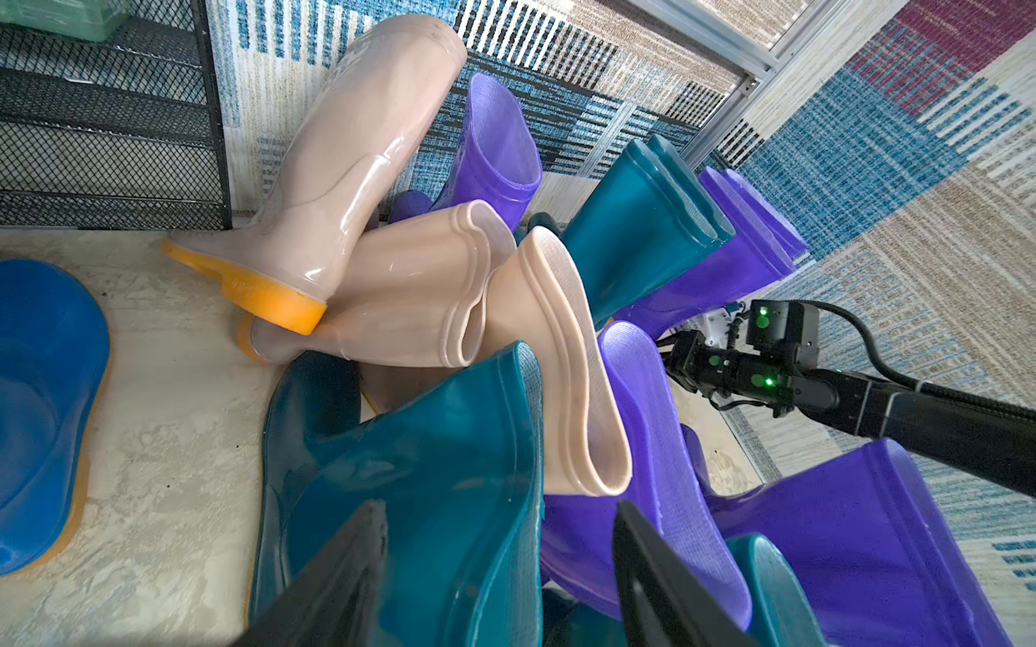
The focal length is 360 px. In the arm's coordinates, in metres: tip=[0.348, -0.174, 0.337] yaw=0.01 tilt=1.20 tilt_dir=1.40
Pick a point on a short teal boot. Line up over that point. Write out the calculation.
Short teal boot: at (426, 475)
Where the gripper would land: (405, 569)
Error right in the image ≈ 0.013 m
Error up in the image ≈ 0.051 m
Image right, in the arm's axes = (cos(yaw), sin(yaw)) = (cos(0.01), sin(0.01)) = (1.000, 0.010)
Image up, in the arm's axes = (-sin(yaw), cos(yaw)) = (-0.010, 1.000)
Move = error right * image right + error up * image up = 0.013 * (1.000, 0.010) + 0.051 * (-0.010, 1.000) = (0.012, 0.051) m
Goal = tip + move = (0.348, -0.174) + (0.012, 0.051) = (0.360, -0.123) m
Length of the move = sqrt(0.012^2 + 0.051^2) = 0.052 m
Lined up before the move (within 0.02 m)? 0.052 >= 0.02, so no
